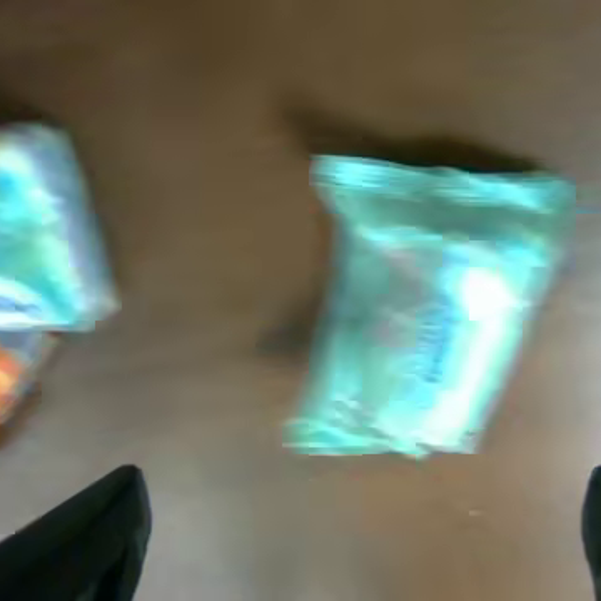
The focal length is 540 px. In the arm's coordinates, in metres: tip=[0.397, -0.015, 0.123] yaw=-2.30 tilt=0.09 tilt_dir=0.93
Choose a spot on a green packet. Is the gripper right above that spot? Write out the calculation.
Green packet: at (453, 234)
Spot straight below the gripper: (386, 276)
Error right in the picture ~ 0.021 m
Error up in the picture ~ 0.016 m
Picture right, in the arm's axes = (cos(yaw), sin(yaw)) = (cos(-2.30), sin(-2.30)) = (-0.666, -0.746)
Picture up, in the arm's axes = (-sin(yaw), cos(yaw)) = (0.746, -0.666)
Move = error right * picture right + error up * picture up = 0.021 * (-0.666, -0.746) + 0.016 * (0.746, -0.666) = (-0.002, -0.026) m
New position = tip + move = (0.397, -0.015) + (-0.002, -0.026) = (0.395, -0.041) m
Length of the move = sqrt((-0.002)**2 + (-0.026)**2) = 0.026 m
Lined up (within 0.02 m)? 0.026 >= 0.02, so no
